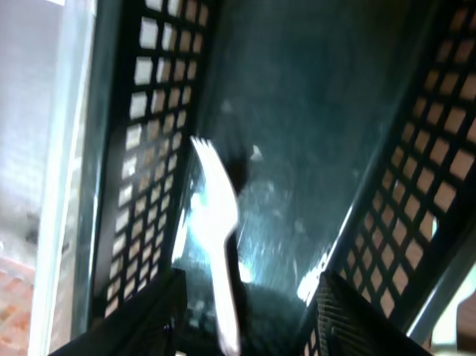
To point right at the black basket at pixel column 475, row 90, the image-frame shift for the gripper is up.
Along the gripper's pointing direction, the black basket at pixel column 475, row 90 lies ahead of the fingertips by 47 mm.
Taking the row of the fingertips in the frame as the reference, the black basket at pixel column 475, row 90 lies above it.
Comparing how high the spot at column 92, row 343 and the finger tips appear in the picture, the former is lower.
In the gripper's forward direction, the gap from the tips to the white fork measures 96 mm.
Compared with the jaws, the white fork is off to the left.
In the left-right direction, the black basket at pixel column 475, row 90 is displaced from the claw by 81 mm right.
